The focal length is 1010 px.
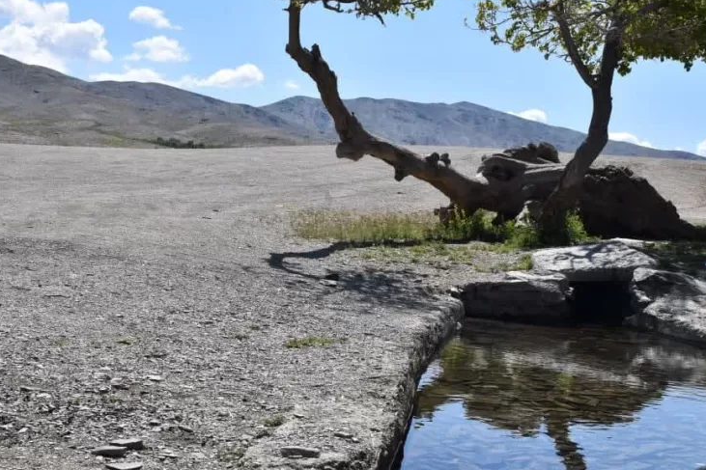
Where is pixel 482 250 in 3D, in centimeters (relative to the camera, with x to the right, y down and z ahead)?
(212, 25, 1670)

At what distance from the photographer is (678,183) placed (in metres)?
31.4

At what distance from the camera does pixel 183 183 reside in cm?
2696

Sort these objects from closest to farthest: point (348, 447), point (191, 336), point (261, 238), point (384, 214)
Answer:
point (348, 447) → point (191, 336) → point (261, 238) → point (384, 214)

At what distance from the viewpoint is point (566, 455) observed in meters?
7.45

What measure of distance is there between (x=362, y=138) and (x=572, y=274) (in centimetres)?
559

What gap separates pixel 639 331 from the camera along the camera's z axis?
12885 mm

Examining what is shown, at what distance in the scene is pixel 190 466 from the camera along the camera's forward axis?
5.38 metres

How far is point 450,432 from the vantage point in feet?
25.9

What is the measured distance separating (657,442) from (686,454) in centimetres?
29

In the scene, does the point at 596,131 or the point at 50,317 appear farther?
the point at 596,131

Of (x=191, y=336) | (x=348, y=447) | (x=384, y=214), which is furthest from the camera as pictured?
(x=384, y=214)

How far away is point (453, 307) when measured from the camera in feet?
40.7

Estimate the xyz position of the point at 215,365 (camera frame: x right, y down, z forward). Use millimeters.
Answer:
(-1069, 1016, 7844)

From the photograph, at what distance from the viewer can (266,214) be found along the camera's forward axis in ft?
69.5

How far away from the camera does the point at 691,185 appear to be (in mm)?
30984

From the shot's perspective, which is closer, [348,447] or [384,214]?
[348,447]

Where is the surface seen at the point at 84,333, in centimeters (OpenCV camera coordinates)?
(-230, 85, 859)

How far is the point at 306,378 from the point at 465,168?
26.2m

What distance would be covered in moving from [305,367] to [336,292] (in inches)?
166

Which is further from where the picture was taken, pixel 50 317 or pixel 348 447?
pixel 50 317

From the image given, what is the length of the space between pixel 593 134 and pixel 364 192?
10.4 meters

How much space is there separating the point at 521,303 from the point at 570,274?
979 mm
